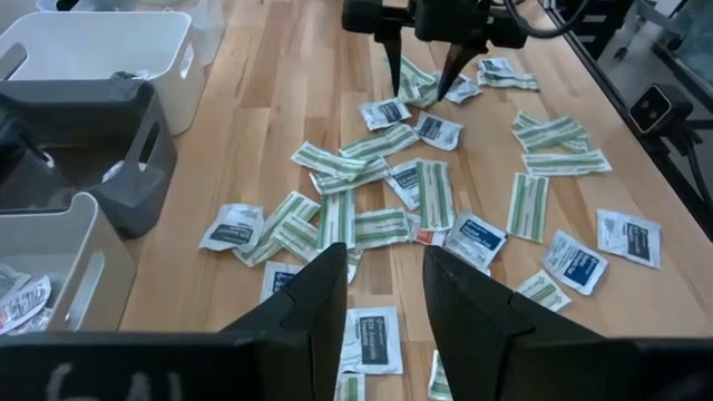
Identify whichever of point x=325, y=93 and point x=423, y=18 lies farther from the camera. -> point x=325, y=93
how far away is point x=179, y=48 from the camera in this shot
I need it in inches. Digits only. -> 15.2
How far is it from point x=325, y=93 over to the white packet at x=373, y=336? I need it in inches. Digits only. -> 12.5
